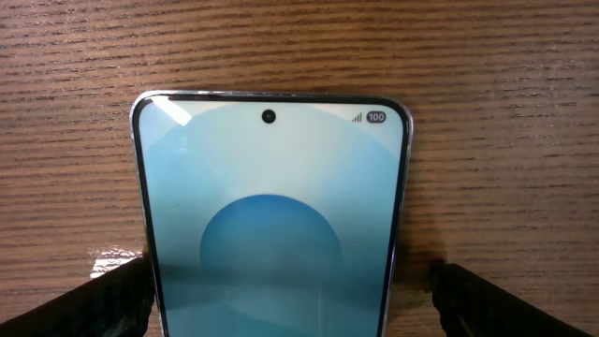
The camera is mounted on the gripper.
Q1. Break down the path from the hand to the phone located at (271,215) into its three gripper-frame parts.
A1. 0.3 in to the left, 1.0 in up and 0.1 in back.

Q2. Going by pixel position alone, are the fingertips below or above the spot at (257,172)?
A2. Below.

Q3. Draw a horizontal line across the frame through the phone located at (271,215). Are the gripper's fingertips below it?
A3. Yes.

